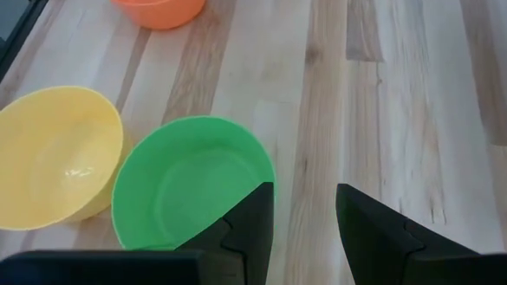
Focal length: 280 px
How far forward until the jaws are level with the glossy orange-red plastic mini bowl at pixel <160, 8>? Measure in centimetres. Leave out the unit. 21.8
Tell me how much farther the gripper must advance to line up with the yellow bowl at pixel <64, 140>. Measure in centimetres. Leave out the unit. 15.7
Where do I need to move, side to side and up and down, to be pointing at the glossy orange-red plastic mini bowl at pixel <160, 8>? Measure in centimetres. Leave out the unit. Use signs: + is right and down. [-13.3, -8.7]
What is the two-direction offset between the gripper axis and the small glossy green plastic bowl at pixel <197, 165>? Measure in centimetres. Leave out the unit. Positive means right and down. [-8.7, 5.2]
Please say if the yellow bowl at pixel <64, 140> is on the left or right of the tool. left
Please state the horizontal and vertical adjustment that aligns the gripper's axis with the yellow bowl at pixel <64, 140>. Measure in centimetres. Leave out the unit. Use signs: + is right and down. [-22.0, 3.4]
